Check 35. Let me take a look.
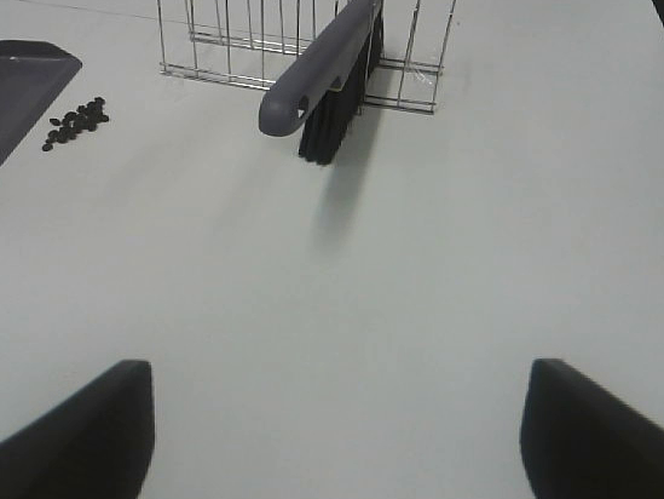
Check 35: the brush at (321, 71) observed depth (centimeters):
44.4
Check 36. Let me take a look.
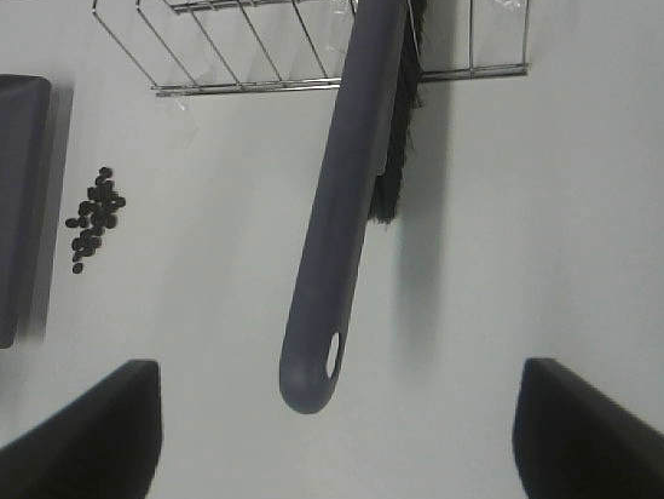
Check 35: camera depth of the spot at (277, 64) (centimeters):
68.7
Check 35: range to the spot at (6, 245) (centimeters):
47.9
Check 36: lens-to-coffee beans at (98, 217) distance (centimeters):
49.6
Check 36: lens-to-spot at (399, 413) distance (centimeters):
40.1
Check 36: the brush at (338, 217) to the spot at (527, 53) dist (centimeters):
22.6
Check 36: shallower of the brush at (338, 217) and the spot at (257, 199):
brush at (338, 217)
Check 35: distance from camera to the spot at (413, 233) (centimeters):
51.0
